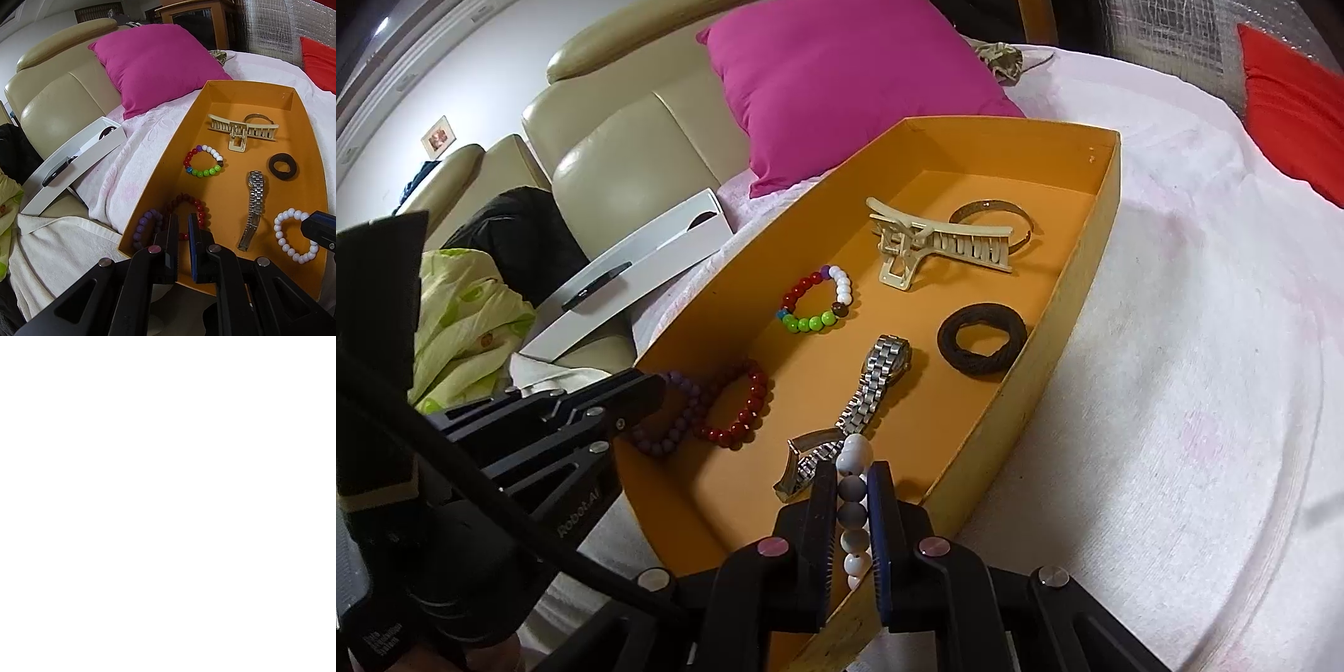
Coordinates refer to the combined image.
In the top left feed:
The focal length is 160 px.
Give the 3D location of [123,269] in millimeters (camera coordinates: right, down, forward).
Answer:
(-25, 52, 69)

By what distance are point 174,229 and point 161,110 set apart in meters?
0.36

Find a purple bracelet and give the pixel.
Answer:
(143, 223)

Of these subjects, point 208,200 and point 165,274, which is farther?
point 208,200

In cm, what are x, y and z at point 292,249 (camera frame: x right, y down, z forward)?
(13.8, 9.0, 11.8)

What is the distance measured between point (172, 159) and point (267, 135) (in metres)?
0.17

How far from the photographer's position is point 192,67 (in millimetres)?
409

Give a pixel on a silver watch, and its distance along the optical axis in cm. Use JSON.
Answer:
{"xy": [256, 201], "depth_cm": 17.2}

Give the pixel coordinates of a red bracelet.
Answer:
(196, 204)

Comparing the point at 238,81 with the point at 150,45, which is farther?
the point at 150,45

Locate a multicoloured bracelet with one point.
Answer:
(203, 164)

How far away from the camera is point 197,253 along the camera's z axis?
2.92 inches

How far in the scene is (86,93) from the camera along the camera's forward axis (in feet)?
1.35

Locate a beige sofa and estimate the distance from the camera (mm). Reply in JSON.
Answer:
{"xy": [59, 109], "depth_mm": 381}

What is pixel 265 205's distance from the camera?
170 millimetres

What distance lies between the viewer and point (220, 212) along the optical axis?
0.18 meters

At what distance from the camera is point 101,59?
1.288 feet

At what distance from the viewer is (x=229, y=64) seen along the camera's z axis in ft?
1.73

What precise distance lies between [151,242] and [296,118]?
13.02 inches

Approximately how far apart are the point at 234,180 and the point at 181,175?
0.08 meters

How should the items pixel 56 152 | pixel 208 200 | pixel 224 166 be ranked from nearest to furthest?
pixel 208 200, pixel 224 166, pixel 56 152

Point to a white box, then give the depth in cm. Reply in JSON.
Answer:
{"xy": [78, 165], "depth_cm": 30.2}

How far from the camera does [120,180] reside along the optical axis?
0.945 feet
